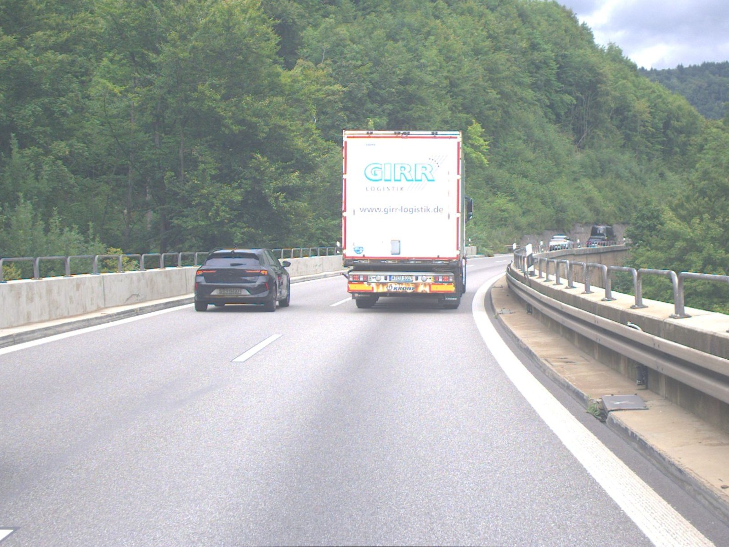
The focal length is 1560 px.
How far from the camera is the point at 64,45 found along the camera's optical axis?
64897mm

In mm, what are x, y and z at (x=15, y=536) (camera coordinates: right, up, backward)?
(-1809, -1350, -8085)

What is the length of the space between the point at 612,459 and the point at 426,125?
2211 centimetres

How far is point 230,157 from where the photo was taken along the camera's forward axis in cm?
7279

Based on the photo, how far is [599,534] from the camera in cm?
829

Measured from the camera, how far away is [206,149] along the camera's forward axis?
236ft

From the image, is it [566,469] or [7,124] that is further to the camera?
[7,124]

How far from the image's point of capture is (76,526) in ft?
27.8

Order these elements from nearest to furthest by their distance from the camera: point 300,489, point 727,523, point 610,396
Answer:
point 727,523
point 300,489
point 610,396

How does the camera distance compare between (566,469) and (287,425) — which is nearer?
(566,469)

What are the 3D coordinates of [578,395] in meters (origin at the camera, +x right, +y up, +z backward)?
(2.17, -1.23, -15.80)

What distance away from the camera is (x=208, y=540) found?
320 inches

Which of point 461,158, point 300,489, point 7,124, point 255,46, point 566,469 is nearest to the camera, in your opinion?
point 300,489

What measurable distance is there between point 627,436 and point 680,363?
85cm

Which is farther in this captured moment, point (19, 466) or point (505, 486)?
point (19, 466)

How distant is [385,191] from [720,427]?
69.7ft

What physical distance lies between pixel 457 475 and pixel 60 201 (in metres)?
62.1

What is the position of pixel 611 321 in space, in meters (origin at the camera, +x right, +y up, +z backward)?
(2.70, -0.52, -17.11)

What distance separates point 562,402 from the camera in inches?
603

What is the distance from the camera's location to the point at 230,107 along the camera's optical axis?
223 ft

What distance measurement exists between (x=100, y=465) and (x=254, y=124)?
6075cm

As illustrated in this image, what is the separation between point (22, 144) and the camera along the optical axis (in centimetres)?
6482

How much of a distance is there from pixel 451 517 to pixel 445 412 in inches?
218
